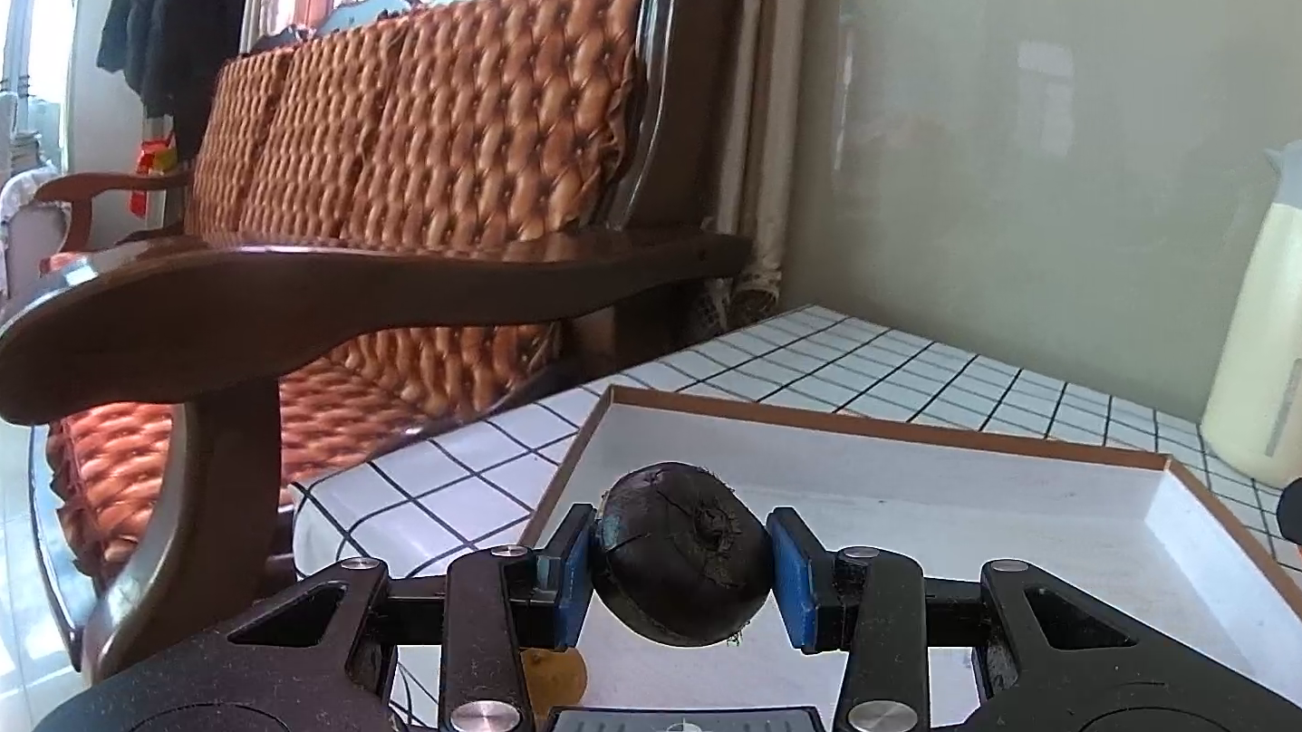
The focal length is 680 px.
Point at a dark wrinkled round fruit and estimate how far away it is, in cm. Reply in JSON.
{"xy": [682, 565], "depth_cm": 12.5}
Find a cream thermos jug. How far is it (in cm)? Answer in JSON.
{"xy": [1256, 381], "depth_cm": 38.8}
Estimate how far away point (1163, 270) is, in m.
0.527
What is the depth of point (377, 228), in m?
0.840
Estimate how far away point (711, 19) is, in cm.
64.3
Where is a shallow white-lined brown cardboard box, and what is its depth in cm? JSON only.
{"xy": [1125, 524], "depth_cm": 32.7}
